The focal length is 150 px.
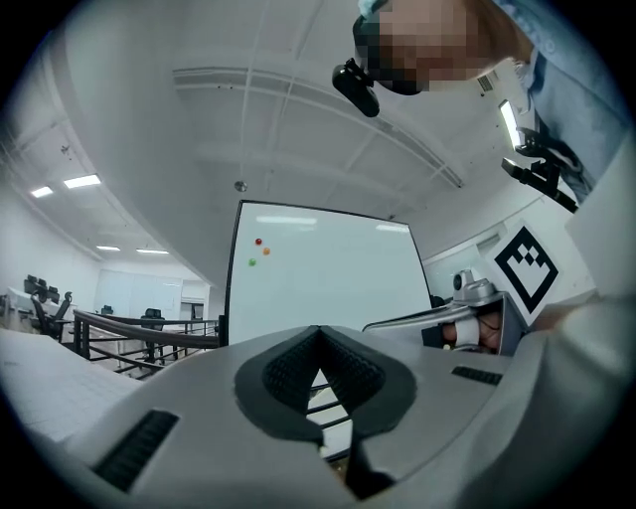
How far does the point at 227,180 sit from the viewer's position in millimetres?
2333

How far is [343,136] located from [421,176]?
1941mm

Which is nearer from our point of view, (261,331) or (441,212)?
(261,331)

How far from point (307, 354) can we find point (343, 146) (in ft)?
8.959

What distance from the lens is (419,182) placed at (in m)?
2.757

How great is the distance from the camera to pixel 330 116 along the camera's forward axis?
165.5 cm

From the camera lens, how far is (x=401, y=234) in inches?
39.13

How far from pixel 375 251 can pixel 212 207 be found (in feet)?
10.970

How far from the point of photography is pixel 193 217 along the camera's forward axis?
2.259m

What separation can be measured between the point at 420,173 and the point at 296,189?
259.8cm

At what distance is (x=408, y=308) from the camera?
30.09 inches

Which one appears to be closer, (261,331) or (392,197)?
(261,331)

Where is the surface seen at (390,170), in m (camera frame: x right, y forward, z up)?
(1.377, 2.530, 1.637)

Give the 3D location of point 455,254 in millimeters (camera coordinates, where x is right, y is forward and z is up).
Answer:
(3438, 3009, 16)

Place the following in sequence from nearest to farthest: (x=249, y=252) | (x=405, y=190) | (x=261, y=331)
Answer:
(x=261, y=331) → (x=249, y=252) → (x=405, y=190)

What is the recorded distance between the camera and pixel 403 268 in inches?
34.20

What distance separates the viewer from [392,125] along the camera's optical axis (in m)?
1.666

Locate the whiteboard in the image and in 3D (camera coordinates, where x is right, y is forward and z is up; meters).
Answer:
(328, 267), at (0.044, 0.707, -0.063)
